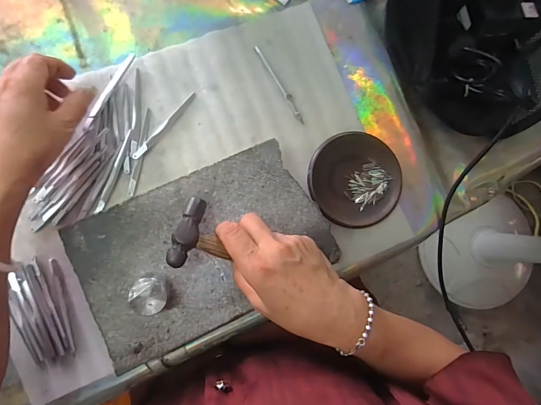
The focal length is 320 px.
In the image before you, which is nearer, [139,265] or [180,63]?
[139,265]

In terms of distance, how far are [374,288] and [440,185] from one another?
667 millimetres

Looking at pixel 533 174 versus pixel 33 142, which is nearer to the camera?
pixel 33 142

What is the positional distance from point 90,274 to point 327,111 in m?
0.317

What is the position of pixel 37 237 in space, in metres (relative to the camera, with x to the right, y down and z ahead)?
(-0.255, 0.039, 0.360)

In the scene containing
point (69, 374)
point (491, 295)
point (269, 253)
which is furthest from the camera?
point (491, 295)

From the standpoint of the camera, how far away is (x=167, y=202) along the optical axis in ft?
1.057

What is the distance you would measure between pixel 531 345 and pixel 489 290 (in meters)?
0.224

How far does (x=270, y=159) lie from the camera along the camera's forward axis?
0.337 metres

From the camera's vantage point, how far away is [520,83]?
394 mm

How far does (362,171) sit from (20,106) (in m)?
0.349

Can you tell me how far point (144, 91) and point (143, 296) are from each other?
0.232 m

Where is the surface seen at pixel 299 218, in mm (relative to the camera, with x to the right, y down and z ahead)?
(30, 17, 339)

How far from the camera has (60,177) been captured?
1.172ft

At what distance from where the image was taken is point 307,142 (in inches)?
15.72

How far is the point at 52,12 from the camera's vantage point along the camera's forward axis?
1.226 feet

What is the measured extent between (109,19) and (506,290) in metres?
1.098

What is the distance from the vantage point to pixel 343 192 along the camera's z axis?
39.6cm

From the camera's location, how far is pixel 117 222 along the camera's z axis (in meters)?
0.317

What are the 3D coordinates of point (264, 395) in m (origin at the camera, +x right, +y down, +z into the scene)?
(-0.005, 0.163, 0.275)

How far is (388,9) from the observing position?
0.436m

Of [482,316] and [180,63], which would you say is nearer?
[180,63]

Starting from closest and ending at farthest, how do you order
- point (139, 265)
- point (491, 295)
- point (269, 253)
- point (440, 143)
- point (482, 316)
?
1. point (269, 253)
2. point (139, 265)
3. point (440, 143)
4. point (491, 295)
5. point (482, 316)
